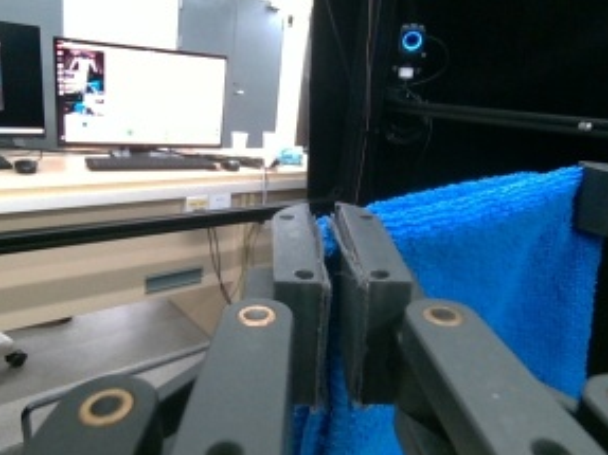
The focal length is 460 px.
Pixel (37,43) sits 1.41 metres from the camera.
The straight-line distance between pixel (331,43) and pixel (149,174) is 0.71 metres.
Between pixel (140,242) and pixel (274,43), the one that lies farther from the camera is pixel (274,43).
